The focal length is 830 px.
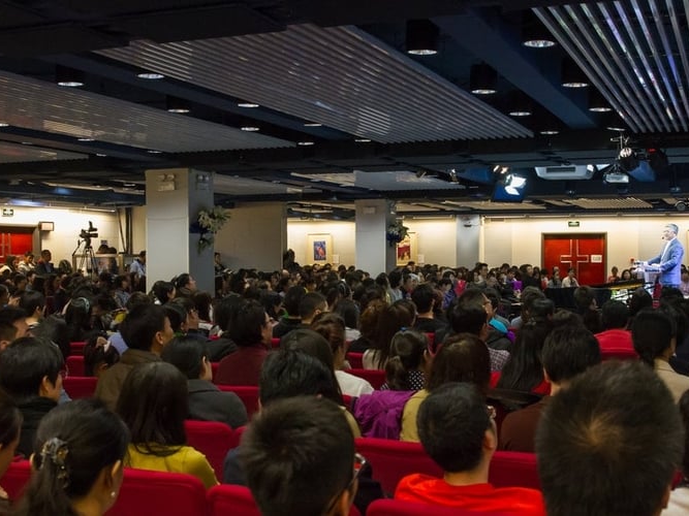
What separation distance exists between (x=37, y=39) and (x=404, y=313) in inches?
124

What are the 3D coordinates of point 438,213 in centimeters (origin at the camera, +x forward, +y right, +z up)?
(2919, 332, 159)

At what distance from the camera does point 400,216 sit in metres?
30.8

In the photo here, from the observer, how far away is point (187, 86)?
25.9 feet

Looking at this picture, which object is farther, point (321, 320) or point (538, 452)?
point (321, 320)

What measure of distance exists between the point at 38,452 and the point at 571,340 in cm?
242

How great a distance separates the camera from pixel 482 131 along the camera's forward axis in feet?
35.7

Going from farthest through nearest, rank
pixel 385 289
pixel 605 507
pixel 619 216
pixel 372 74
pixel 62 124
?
pixel 619 216 > pixel 385 289 > pixel 62 124 > pixel 372 74 > pixel 605 507

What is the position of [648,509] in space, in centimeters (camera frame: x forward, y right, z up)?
(129, 48, -40)

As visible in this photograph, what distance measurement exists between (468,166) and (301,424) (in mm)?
11966

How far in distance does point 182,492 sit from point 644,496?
5.92 ft

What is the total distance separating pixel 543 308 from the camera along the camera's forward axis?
771 centimetres

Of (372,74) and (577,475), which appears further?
(372,74)

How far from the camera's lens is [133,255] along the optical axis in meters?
23.4

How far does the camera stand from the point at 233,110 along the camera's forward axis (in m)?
9.22

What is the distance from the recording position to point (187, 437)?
3704 millimetres

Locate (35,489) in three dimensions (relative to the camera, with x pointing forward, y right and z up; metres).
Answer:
(1.95, -0.72, -0.54)

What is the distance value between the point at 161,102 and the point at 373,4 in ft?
18.3

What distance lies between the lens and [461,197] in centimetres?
2005

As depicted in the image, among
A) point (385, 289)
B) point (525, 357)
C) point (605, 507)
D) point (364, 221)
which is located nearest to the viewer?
point (605, 507)

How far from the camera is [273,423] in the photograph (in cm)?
172

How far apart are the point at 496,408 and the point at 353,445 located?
2.57m

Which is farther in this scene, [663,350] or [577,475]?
[663,350]
